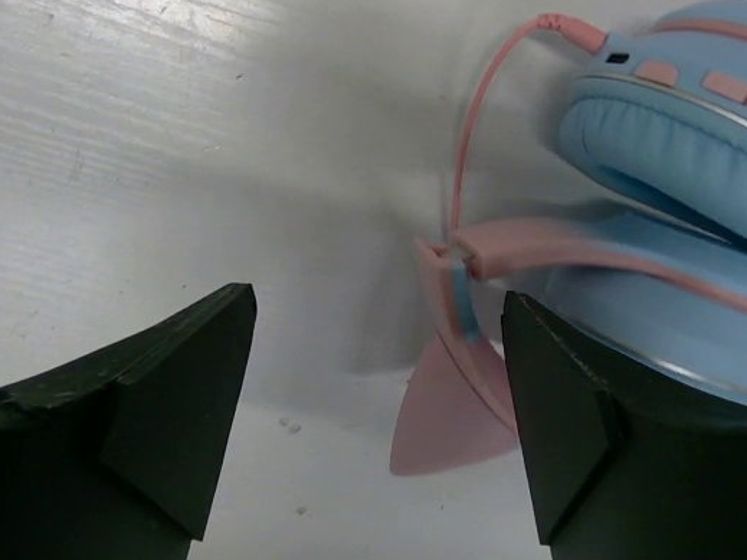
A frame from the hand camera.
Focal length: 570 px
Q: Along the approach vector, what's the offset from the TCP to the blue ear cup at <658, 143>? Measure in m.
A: Roughly 0.024 m.
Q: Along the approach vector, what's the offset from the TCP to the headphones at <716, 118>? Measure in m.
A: Roughly 0.023 m.
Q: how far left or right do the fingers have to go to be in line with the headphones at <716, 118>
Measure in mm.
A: Maybe 80 mm to the right.
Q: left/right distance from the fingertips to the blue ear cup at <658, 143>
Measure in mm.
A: Roughly 70 mm to the right for the blue ear cup at <658, 143>.
